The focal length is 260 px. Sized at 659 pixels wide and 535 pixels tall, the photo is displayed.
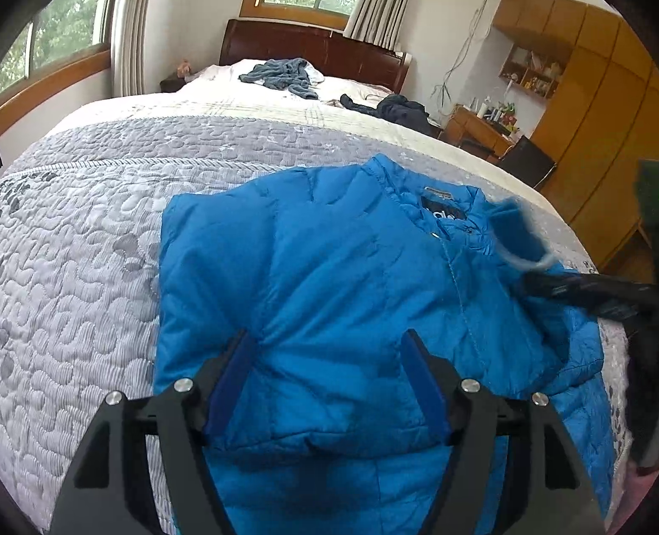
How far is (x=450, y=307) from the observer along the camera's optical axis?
152 mm

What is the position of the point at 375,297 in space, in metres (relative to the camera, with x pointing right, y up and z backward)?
(0.025, -0.016, -0.140)

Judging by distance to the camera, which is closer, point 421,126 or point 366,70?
point 421,126

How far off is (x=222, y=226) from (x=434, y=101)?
3.023 metres

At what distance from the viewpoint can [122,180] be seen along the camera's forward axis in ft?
0.645

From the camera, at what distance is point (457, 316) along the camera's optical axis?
149 millimetres

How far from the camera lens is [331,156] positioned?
1.034 feet

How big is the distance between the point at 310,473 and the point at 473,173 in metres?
0.571

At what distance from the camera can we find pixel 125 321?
12.6 cm

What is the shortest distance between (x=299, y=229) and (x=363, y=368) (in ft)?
0.285

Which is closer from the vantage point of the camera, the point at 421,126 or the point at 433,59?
the point at 421,126

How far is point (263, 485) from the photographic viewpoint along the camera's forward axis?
0.289 feet

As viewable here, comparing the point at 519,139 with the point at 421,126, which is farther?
the point at 519,139

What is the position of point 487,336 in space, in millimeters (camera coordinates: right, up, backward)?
(105, -45, -146)

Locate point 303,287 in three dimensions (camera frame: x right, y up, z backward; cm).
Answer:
(-1.3, -1.0, -13.3)

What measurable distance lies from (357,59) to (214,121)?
7.836ft

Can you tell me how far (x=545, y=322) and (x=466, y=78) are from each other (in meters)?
3.135

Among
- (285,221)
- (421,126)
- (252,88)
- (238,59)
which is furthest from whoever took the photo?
(238,59)

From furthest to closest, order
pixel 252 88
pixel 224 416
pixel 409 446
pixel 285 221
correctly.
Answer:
pixel 252 88
pixel 285 221
pixel 409 446
pixel 224 416

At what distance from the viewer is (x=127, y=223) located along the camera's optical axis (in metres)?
0.170

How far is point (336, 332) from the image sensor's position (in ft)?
0.410

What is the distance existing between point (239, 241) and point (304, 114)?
15.08 inches

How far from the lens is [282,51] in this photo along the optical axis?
5.802ft
